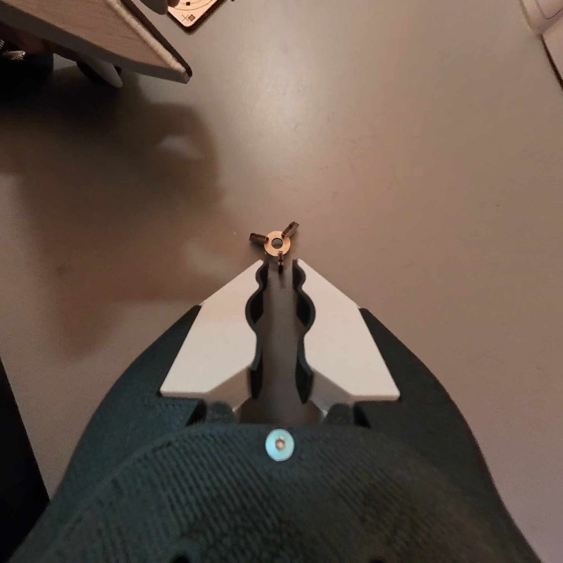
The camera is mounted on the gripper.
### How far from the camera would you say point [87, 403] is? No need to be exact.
About 17 centimeters.

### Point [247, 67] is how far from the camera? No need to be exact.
About 17 centimeters.

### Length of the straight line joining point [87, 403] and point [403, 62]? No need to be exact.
About 33 centimeters.

